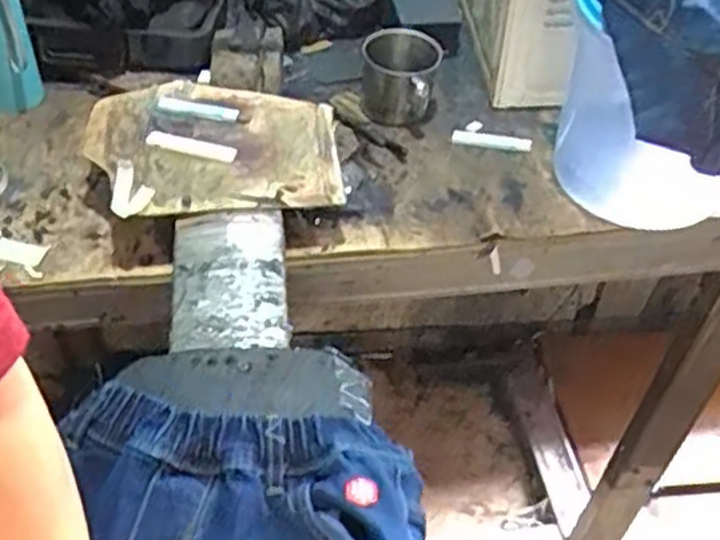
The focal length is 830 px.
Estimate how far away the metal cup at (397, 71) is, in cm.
88.8
